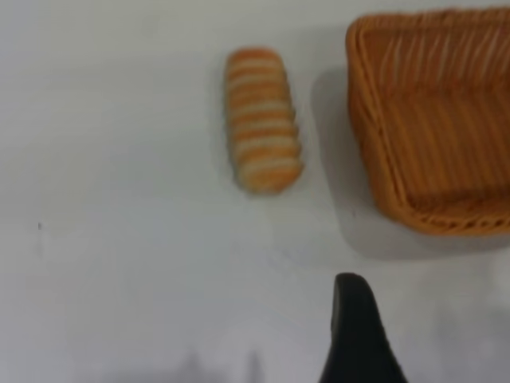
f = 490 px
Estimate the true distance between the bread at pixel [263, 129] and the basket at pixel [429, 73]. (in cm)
18.5 centimetres
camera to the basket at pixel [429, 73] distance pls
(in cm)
48.9 centimetres
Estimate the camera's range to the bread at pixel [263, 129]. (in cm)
43.3 centimetres
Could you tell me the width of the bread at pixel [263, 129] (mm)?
62 millimetres
